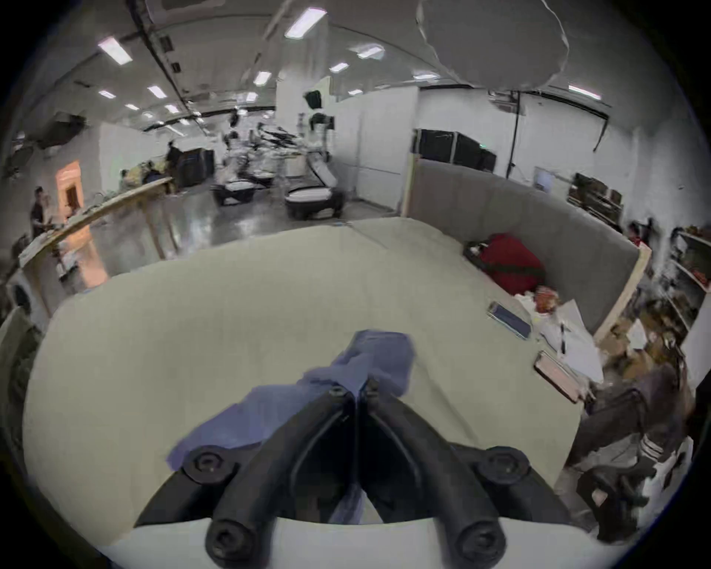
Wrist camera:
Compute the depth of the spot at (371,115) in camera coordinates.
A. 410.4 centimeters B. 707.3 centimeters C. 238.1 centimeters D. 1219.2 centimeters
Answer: C.
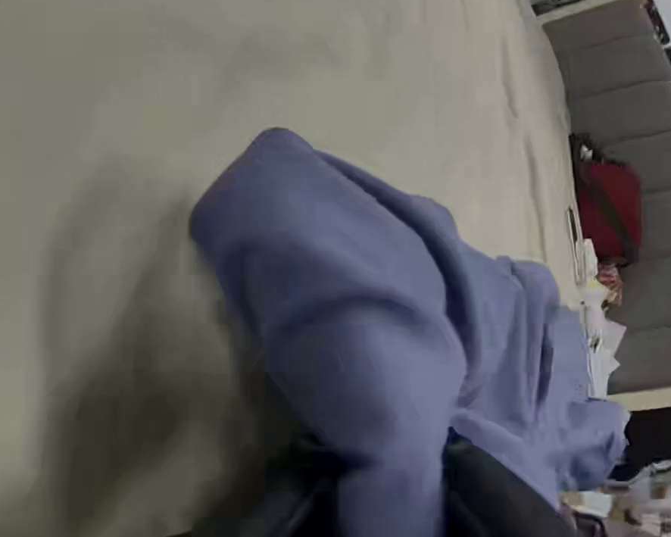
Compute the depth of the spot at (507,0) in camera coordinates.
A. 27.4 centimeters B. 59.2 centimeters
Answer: B.
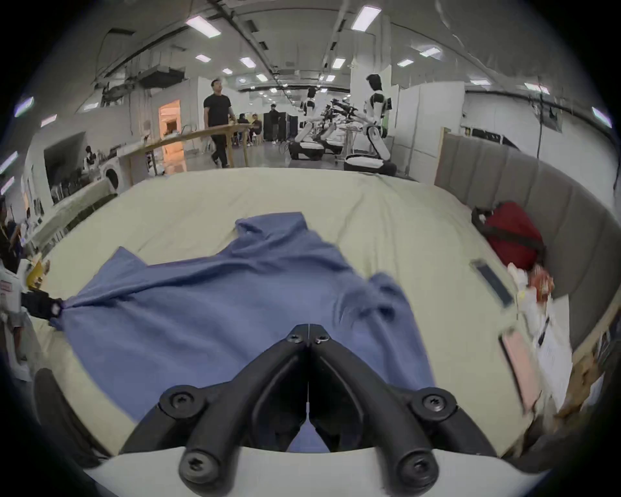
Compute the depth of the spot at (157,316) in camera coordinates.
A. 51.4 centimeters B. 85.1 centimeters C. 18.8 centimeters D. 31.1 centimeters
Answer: C.
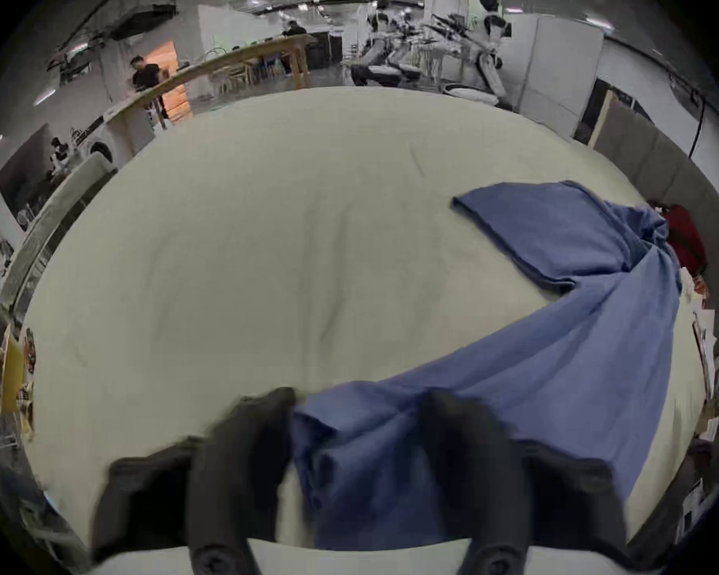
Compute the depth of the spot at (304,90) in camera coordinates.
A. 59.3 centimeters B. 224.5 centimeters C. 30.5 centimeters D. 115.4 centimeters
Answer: A.
